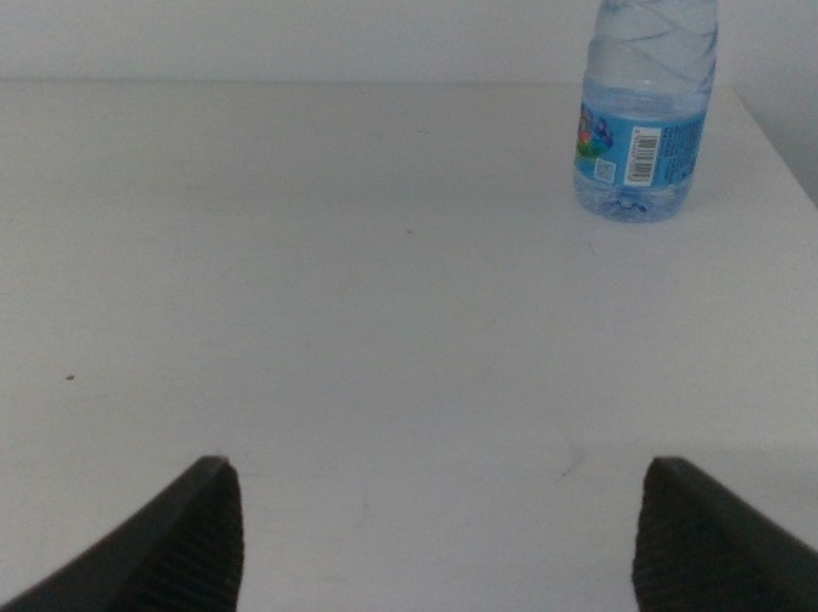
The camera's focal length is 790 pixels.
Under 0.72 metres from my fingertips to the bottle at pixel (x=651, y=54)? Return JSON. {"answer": true}
